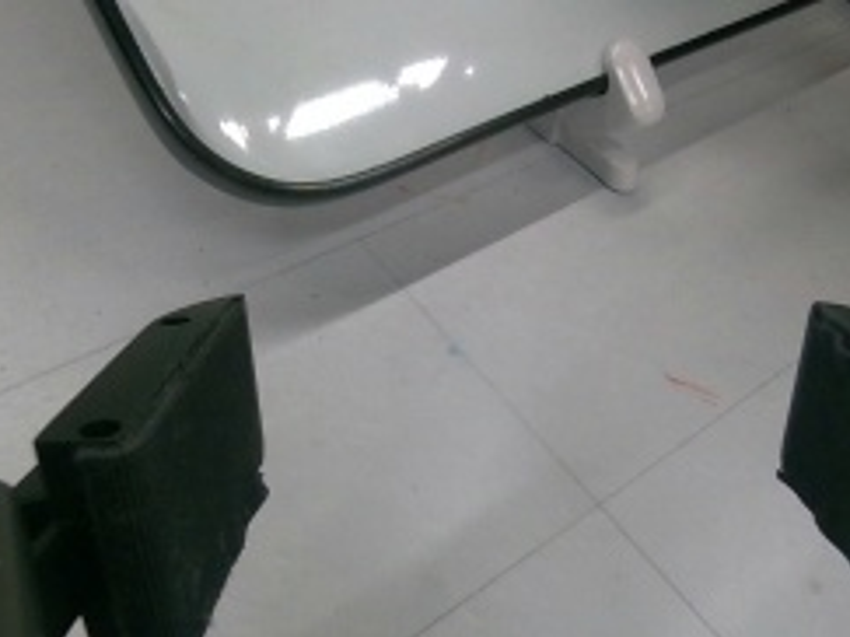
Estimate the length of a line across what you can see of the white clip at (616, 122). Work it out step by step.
Actual size ≈ 3.2 cm
Endpoints: (577, 162), (656, 82)
Size in pixels = √((656 - 577)² + (162 - 82)²) = 112 px
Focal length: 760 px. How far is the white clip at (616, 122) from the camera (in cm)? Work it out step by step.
Depth = focal length × actual size / size in pixels = 760 × 3.2 / 112 = 21.7 cm
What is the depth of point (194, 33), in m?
0.146
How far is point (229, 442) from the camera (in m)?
0.094
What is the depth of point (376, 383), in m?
0.172
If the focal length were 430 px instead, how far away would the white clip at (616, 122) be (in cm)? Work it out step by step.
Depth = focal length × actual size / size in pixels = 430 × 3.2 / 112 = 12.3 cm
